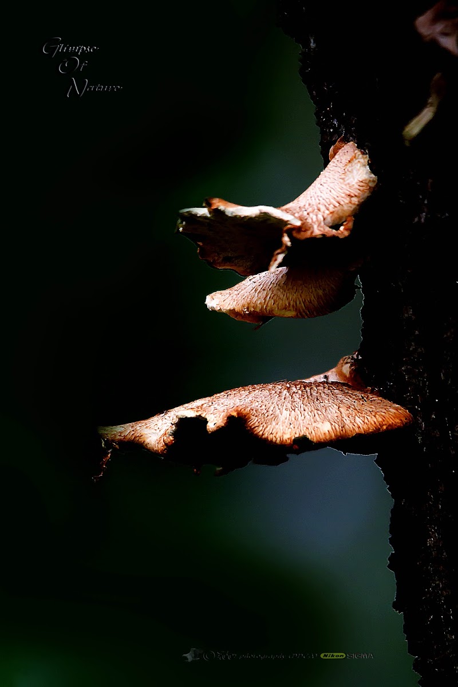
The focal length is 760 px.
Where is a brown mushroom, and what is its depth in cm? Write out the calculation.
Pixel: (264, 419)
Endpoints: (99, 433), (403, 408)
Apparent size = sqrt((403 - 99)^2 + (433 - 408)^2) = 305 px
Physical size ≈ 7.5 cm
Depth = focal length * physical size / apparent size = 760 * 7.5 / 305 = 18.7 cm
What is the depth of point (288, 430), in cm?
18.1
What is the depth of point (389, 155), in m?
0.192
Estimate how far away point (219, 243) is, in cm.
19.2
